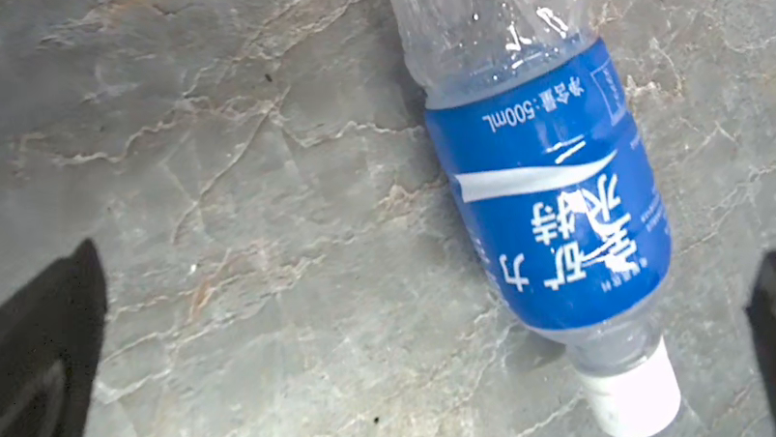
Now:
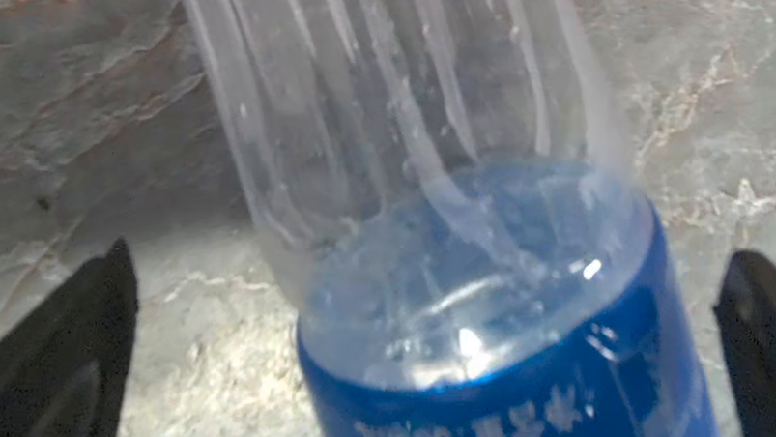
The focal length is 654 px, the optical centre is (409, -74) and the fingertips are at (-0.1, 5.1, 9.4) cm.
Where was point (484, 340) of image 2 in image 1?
[538, 63]
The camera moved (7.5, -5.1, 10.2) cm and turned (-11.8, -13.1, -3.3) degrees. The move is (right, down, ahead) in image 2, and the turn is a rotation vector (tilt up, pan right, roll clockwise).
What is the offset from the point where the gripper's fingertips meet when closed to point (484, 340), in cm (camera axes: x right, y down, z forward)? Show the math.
Same point in image 1: (538, 63)
Lens distortion: small
Corrected for the turn = (538, 63) rotated by (11.8, 13.1, 3.3) degrees = (694, -57)
Disparity in y = -57 - 340 = -397 px
Pixels from centre = -57 - (-74) = 17 px
Depth = (focal length × move down - pixels from centre × move ahead) / disparity = (654 × (-5.1) - 17 × 10.2) / (-397) = (-3335.4 - 173.4) / (-397) = -3508.8 / (-397) = 8.8 cm
Right of the camera ≈ 1.0 cm
Down from the camera ≈ 5.2 cm
Offset = (right, down, depth) - fingertips = (1.0, 5.2, 8.8) - (-0.1, 5.1, 9.4) = (1.1, 0.1, -0.6) cm
Would closing now pinch that exact spot? yes
